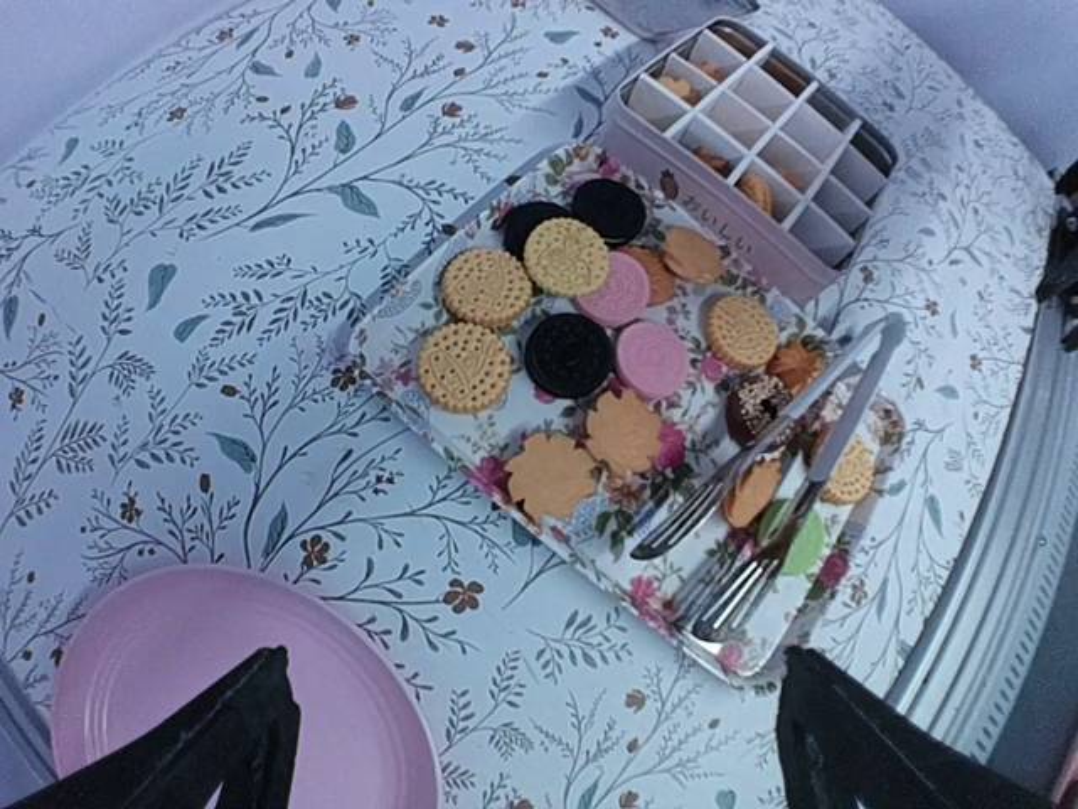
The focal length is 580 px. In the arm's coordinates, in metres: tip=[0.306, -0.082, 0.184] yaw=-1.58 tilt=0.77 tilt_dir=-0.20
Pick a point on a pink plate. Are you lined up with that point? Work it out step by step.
Pink plate: pixel (162, 636)
Spot straight below the gripper: (469, 616)
Error right in the image ≈ -0.153 m
Error up in the image ≈ -0.021 m
Image right, in the arm's axes = (cos(yaw), sin(yaw)) = (cos(-1.58), sin(-1.58)) = (-0.009, -1.000)
Image up, in the arm's axes = (-sin(yaw), cos(yaw)) = (1.000, -0.009)
Move = error right × image right + error up × image up = -0.153 × (-0.009, -1.000) + (-0.021) × (1.000, -0.009) = (-0.020, 0.153) m
Goal = tip + move = (0.306, -0.082) + (-0.020, 0.153) = (0.286, 0.071) m
Distance to move = √((-0.020)² + 0.153²) = 0.154 m
Lined up (within 0.02 m)? 0.154 ≥ 0.02, so no
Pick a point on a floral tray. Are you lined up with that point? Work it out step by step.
Floral tray: pixel (480, 442)
Spot straight below the gripper: (469, 616)
Error right in the image ≈ 0.004 m
Error up in the image ≈ 0.087 m
Image right, in the arm's axes = (cos(yaw), sin(yaw)) = (cos(-1.58), sin(-1.58)) = (-0.009, -1.000)
Image up, in the arm's axes = (-sin(yaw), cos(yaw)) = (1.000, -0.009)
Move = error right × image right + error up × image up = 0.004 × (-0.009, -1.000) + 0.087 × (1.000, -0.009) = (0.087, -0.005) m
Goal = tip + move = (0.306, -0.082) + (0.087, -0.005) = (0.393, -0.087) m
Distance to move = √(0.087² + (-0.005)²) = 0.087 m
Lined up (within 0.02 m)? 0.087 ≥ 0.02, so no
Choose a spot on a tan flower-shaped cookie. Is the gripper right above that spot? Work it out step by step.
Tan flower-shaped cookie: pixel (551, 479)
Spot straight below the gripper: (469, 616)
Error right in the image ≈ 0.037 m
Error up in the image ≈ 0.067 m
Image right, in the arm's axes = (cos(yaw), sin(yaw)) = (cos(-1.58), sin(-1.58)) = (-0.009, -1.000)
Image up, in the arm's axes = (-sin(yaw), cos(yaw)) = (1.000, -0.009)
Move = error right × image right + error up × image up = 0.037 × (-0.009, -1.000) + 0.067 × (1.000, -0.009) = (0.067, -0.038) m
Goal = tip + move = (0.306, -0.082) + (0.067, -0.038) = (0.373, -0.120) m
Distance to move = √(0.067² + (-0.038)²) = 0.077 m
Lined up (within 0.02 m)? 0.077 ≥ 0.02, so no
